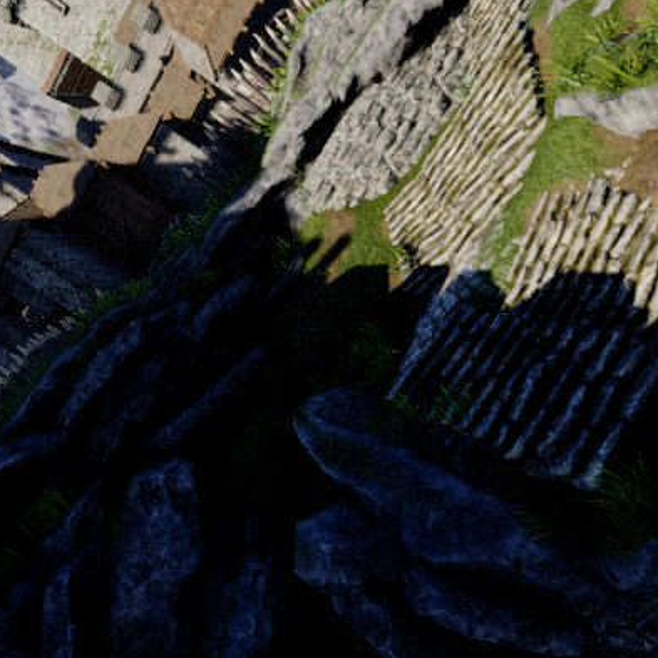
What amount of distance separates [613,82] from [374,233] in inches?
301

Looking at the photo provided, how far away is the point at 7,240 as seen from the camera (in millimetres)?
20295

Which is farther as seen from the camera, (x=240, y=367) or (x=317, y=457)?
(x=240, y=367)

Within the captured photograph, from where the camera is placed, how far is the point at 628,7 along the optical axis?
9294 millimetres

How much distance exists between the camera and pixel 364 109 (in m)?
16.2

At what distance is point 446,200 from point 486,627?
9.30m

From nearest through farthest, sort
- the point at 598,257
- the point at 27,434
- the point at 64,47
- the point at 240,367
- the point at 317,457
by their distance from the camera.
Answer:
the point at 598,257 → the point at 317,457 → the point at 27,434 → the point at 240,367 → the point at 64,47

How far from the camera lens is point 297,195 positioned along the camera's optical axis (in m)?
16.8

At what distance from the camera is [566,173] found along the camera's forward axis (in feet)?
30.0

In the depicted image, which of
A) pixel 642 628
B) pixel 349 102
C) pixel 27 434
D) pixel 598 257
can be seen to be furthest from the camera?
pixel 349 102

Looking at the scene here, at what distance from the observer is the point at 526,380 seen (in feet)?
25.9

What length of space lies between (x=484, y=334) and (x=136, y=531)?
737 centimetres

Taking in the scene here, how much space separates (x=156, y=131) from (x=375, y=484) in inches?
877

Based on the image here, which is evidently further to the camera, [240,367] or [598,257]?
[240,367]

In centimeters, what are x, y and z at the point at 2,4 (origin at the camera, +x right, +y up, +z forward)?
(-2655, 2637, 4406)

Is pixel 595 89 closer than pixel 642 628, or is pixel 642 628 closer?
pixel 642 628

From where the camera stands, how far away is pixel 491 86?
1188 cm

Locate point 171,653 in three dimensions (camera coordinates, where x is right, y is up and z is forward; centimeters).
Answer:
(-284, -589, 953)

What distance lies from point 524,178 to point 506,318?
3083 millimetres

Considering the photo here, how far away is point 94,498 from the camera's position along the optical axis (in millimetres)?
11020

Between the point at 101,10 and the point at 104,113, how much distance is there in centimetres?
1076

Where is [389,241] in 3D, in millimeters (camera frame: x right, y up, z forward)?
(1673, 2390, 14913)

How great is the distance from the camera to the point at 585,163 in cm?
899
